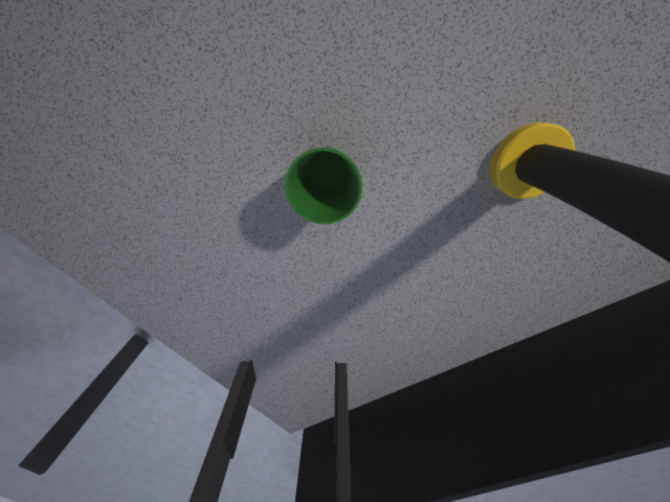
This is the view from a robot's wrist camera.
Distance of point x=254, y=195 relative to the cup seen at x=324, y=185, in mm? Roughly is fine. -> 98
What's the depth to the cup seen at x=324, y=185, in mm? Roughly is fine. -> 369
How far is point x=453, y=341 located from point x=128, y=426, in mm? Roughly is fine. -> 2524
Check if point x=453, y=341 is closer to camera than point x=128, y=426. (Y/N) -> Y
I wonder if point x=404, y=129 is further away from the camera than point x=228, y=253. (Y/N) -> N
